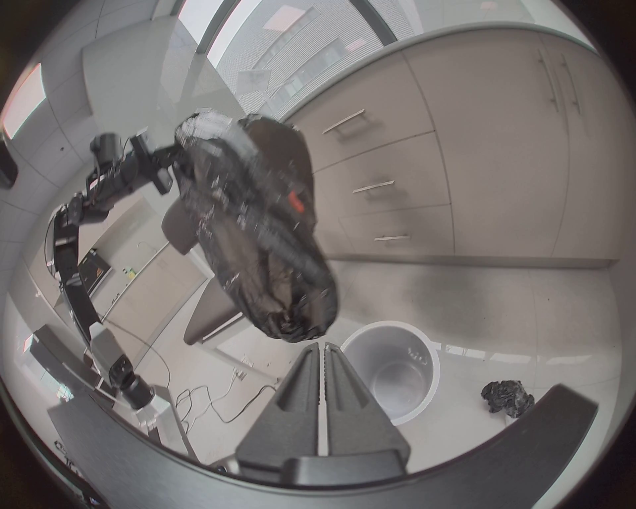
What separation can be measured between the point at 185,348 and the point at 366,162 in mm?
1869

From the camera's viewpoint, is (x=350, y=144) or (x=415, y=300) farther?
(x=415, y=300)

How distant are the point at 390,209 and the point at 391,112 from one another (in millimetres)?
317

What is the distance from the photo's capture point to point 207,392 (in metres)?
0.720

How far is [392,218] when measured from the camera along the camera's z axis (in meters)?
0.598

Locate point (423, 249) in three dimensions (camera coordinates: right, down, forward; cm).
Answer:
(41.3, -2.2, 60.9)

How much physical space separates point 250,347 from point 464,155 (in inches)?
48.50

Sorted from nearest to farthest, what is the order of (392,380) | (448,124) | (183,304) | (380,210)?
1. (448,124)
2. (392,380)
3. (380,210)
4. (183,304)

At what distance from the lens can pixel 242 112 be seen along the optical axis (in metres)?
1.094

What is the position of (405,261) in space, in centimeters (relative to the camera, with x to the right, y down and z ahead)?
(42.9, 3.3, 79.1)

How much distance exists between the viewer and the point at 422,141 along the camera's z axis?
361 millimetres

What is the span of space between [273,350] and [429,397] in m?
0.746

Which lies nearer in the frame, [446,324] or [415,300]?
[446,324]

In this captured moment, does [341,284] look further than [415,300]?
Yes

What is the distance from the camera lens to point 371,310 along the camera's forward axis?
70.5 cm

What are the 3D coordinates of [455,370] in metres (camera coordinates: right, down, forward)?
(0.415, 0.350, 0.367)

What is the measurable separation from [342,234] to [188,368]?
57.20 inches

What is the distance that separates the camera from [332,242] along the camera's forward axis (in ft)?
2.968

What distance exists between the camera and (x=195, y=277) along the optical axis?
6.689 ft

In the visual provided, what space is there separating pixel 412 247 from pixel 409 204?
193 mm

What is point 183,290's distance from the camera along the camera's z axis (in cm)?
196.8

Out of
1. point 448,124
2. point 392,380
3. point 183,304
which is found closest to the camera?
point 448,124

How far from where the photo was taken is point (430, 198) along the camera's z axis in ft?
1.521
